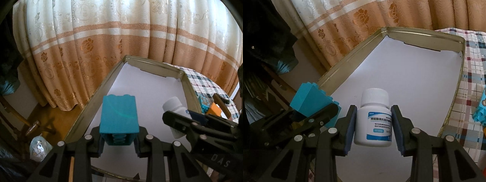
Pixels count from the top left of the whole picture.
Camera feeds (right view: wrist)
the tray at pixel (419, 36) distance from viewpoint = 22.8 cm
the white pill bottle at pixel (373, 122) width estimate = 3.2 cm
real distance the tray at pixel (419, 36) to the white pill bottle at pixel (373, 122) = 21.0 cm
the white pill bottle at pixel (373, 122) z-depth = 9.4 cm
